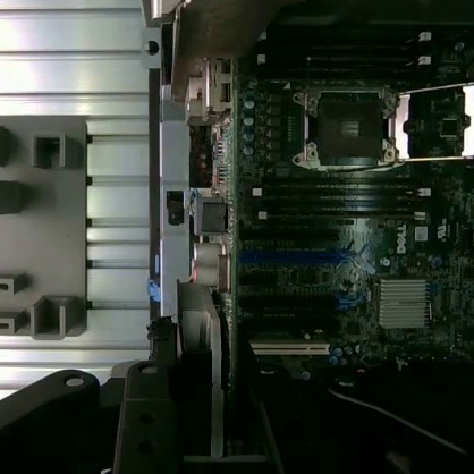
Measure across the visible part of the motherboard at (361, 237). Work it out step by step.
Actual size: about 29.7 cm
Opposite edges: (356, 40), (365, 366)
Size in the image = sqrt((365 - 356)^2 + (366 - 40)^2) = 326 px
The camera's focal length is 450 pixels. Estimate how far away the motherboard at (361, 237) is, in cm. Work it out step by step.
Depth = focal length * actual size / size in the image = 450 * 29.7 / 326 = 41.0 cm
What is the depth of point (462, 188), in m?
0.403
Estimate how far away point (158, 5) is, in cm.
26.1
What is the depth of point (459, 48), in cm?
39.8
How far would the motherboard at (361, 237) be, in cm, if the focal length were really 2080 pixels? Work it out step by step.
Depth = focal length * actual size / size in the image = 2080 * 29.7 / 326 = 189.5 cm
